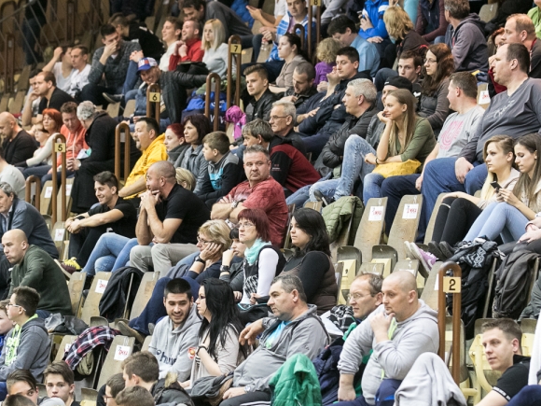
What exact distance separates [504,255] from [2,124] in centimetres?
1024

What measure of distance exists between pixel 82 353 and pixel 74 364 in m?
0.08

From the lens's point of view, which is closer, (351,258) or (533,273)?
(533,273)

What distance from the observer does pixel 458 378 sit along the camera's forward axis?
10.2 metres

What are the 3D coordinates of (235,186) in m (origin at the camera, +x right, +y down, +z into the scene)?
(-0.24, -0.11, 16.12)

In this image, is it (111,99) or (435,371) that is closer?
(435,371)

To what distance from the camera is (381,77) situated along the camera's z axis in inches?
665

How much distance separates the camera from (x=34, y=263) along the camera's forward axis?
15.2m

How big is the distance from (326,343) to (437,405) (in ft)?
5.79

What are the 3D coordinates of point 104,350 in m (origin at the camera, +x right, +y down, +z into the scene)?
(-0.99, 0.88, 14.02)

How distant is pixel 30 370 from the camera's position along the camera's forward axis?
13895 millimetres

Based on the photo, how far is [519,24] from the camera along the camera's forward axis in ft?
46.5

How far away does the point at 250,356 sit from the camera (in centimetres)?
1136

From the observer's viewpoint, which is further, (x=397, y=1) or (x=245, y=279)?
(x=397, y=1)

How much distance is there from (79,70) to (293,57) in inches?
191

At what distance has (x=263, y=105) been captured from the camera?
713 inches

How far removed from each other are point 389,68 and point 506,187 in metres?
4.94

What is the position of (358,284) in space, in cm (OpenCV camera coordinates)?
(42, 38, 1115)

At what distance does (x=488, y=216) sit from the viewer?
12071 mm

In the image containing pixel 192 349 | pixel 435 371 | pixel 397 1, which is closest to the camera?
pixel 435 371

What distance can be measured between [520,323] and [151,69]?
1049cm

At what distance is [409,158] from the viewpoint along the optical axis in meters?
14.6

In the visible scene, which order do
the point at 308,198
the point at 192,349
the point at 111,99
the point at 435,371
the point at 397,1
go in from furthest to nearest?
1. the point at 111,99
2. the point at 397,1
3. the point at 308,198
4. the point at 192,349
5. the point at 435,371
